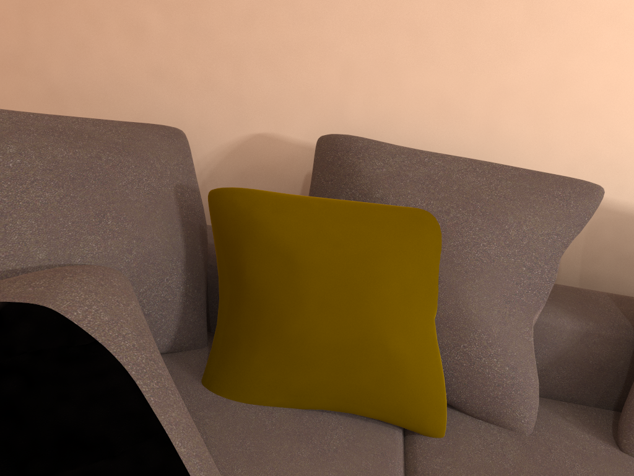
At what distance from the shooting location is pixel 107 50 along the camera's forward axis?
1779mm

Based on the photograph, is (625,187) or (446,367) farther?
(625,187)

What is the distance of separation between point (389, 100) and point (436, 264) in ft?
2.14

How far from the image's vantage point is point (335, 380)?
1.17 meters

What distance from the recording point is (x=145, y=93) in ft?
5.93

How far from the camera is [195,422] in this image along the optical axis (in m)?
1.11

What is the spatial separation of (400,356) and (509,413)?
1.02ft

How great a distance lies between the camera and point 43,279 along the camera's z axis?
954 mm

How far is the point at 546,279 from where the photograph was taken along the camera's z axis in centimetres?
132

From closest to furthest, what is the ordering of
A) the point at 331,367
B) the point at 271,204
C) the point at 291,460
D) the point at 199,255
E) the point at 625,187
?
the point at 291,460
the point at 331,367
the point at 271,204
the point at 199,255
the point at 625,187

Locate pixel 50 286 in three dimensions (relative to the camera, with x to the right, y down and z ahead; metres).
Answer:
(-0.45, 0.08, 0.93)

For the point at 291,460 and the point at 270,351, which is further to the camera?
the point at 270,351

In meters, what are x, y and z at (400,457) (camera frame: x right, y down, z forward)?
(0.17, 0.46, 1.15)

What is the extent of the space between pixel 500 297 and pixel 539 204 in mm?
263

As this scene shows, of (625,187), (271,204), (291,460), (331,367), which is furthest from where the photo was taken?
(625,187)

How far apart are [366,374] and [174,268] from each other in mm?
513

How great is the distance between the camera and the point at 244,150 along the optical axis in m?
1.82

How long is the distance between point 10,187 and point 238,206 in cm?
46

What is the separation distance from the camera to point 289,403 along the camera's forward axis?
46.8 inches

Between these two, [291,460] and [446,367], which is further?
[446,367]

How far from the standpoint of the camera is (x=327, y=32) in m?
1.67

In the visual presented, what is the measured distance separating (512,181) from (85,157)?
3.38 feet

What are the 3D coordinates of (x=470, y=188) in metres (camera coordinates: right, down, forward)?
(0.38, -0.12, 1.37)
